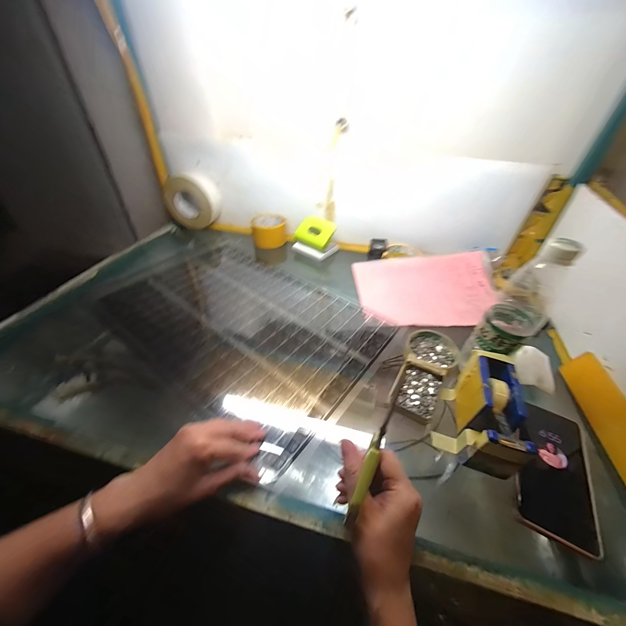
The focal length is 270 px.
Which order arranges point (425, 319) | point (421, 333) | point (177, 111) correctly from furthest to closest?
point (177, 111), point (425, 319), point (421, 333)

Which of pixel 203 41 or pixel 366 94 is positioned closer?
pixel 203 41

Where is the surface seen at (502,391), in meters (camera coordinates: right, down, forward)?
(0.224, 0.092, 0.324)

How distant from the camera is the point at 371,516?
0.803 feet

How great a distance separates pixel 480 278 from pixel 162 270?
750 millimetres

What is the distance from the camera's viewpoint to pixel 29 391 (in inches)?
22.99

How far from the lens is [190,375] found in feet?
1.396

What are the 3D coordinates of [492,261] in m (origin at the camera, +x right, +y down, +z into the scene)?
(0.424, -0.123, 0.650)

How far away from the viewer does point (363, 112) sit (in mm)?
753

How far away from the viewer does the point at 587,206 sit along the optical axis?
0.520 m

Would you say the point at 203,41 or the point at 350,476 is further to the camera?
the point at 203,41

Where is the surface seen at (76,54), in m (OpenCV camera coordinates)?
(-0.650, -0.713, 0.755)

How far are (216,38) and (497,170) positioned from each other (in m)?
0.708

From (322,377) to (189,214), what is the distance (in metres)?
0.679

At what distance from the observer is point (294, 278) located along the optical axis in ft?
2.092

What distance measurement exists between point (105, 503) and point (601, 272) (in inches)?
29.64

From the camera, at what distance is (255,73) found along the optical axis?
2.085 ft

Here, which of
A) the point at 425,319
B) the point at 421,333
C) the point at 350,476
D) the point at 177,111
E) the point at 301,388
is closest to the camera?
the point at 350,476

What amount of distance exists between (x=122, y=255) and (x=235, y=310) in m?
0.405

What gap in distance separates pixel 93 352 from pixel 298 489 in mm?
638

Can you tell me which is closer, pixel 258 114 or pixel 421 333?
pixel 421 333

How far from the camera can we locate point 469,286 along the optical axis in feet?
2.062

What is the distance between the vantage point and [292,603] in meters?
0.311
